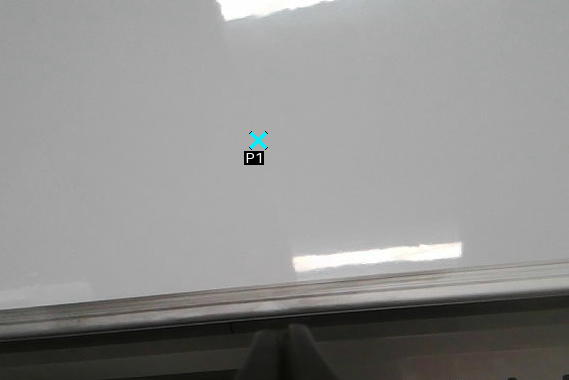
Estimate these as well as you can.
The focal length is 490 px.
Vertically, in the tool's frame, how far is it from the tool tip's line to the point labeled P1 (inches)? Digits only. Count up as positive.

+0.5

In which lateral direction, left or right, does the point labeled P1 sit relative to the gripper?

left

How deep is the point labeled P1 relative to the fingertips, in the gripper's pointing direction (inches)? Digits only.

8.7

